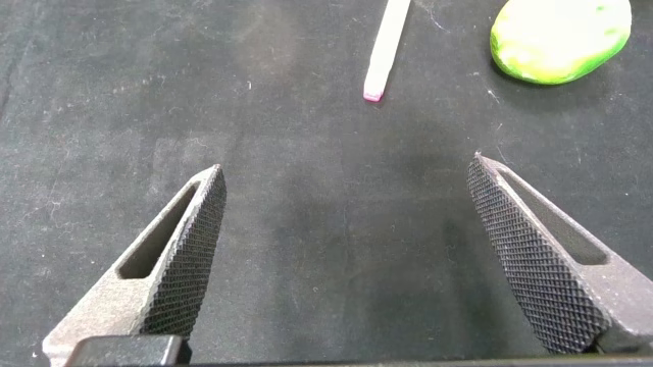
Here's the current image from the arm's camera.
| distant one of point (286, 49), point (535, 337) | Point (286, 49). |
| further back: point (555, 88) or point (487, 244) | Point (555, 88). |
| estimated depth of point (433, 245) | 0.192 meters. |
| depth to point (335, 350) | 0.177 meters. |
